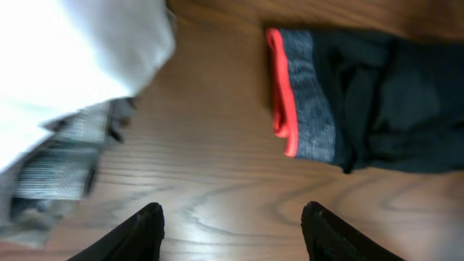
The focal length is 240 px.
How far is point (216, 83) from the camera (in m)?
0.27
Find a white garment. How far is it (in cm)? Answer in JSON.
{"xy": [85, 48], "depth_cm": 14.3}
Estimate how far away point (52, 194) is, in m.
0.17
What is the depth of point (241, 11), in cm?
26.7
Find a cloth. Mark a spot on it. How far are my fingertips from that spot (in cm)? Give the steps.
Where the fingertips would meet: pixel (231, 214), depth ≈ 9.5 cm
Cloth: pixel (370, 91), depth ≈ 28.5 cm
Ahead = object depth - fingertip depth = 28.5 - 9.5 = 19.0 cm
Right of the fingertips ≈ 16.7 cm
Down from the fingertips ≈ -8.1 cm
Total distance = √(ahead² + right² + down²) = √(19.0² + 16.7² + (-8.1)²) = 26.6 cm
